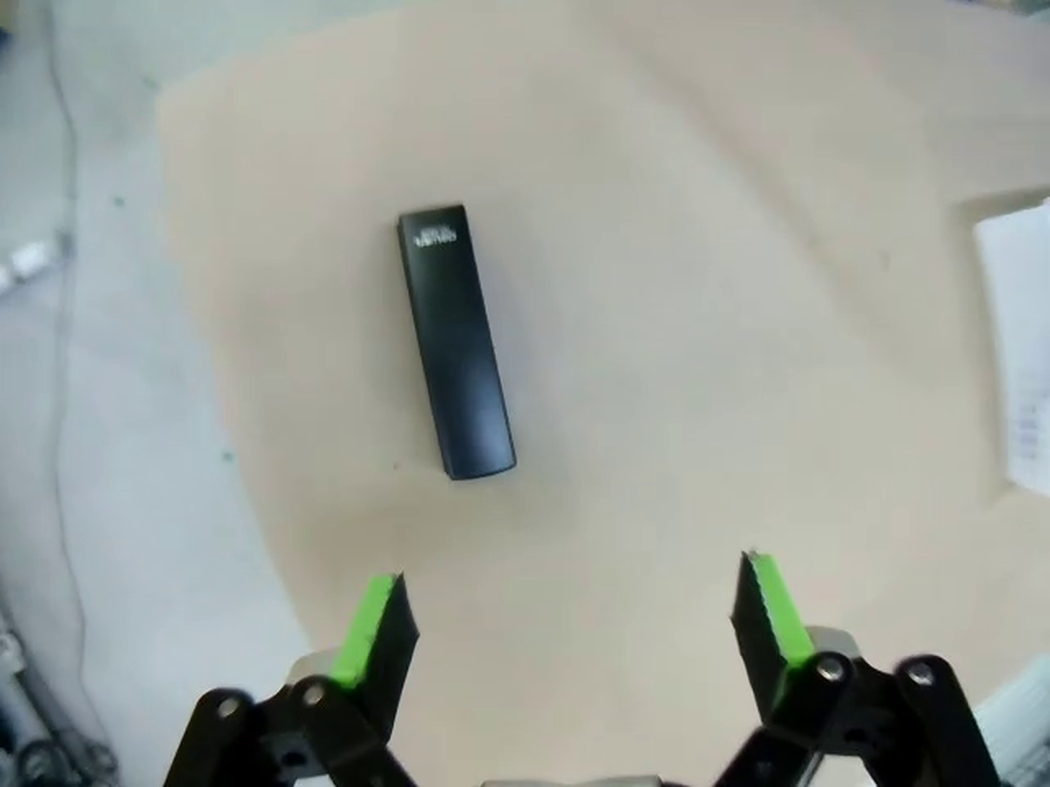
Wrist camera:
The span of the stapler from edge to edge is three centimetres.
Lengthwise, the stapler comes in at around eleven centimetres.
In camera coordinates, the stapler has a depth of twenty-three centimetres.
